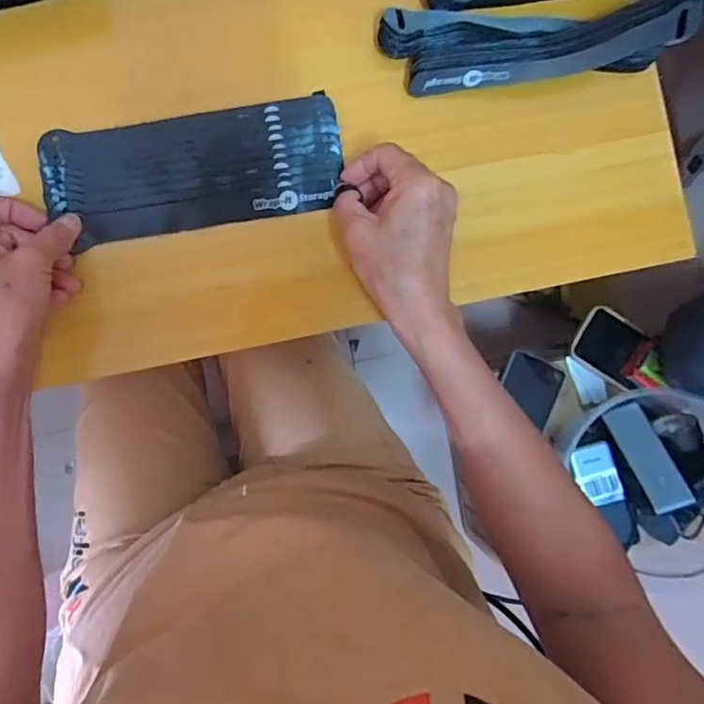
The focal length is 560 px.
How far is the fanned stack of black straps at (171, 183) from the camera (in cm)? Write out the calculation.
Endpoints: (41, 192), (341, 151)
Real size ≈ 20.6 cm
Size in pixels = √((341 − 41)² + (192 − 151)²) = 303 px
Distance = focal length × real size ÷ size in pixels = 560 × 20.6 ÷ 303 = 38.1 cm
